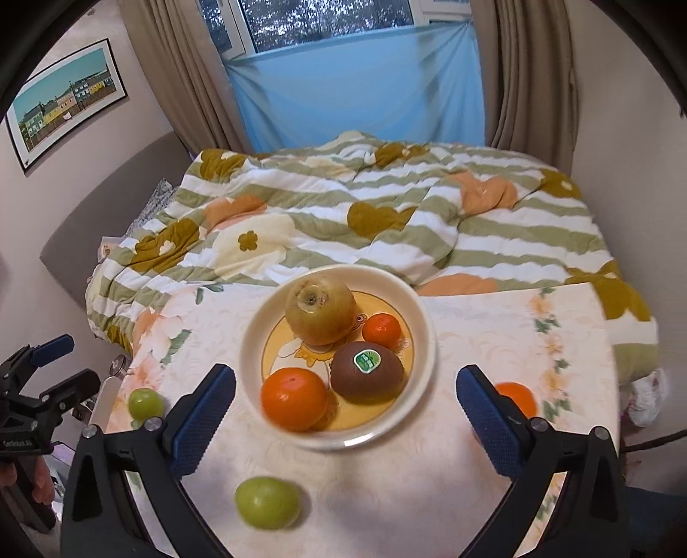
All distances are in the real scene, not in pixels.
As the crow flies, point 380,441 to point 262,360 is 154 mm.
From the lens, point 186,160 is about 1281 mm away.
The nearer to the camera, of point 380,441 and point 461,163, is point 380,441.
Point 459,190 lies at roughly 646 mm from the camera.
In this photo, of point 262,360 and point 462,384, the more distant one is point 262,360.
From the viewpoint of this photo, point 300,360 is 273 mm away.
